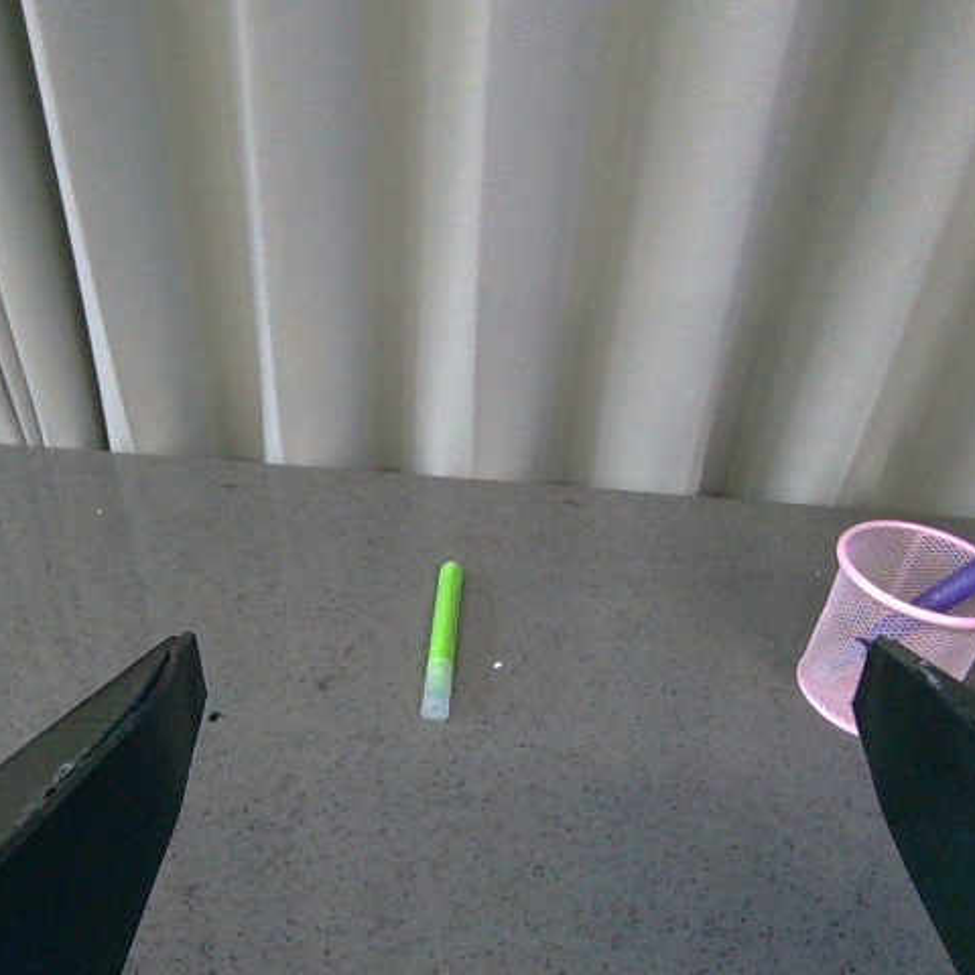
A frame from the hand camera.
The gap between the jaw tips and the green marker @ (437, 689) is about 0.371 meters.
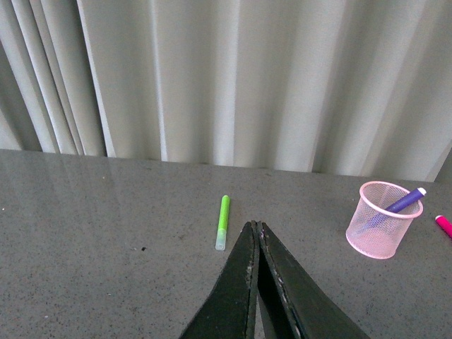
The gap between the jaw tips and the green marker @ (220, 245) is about 0.367 meters.
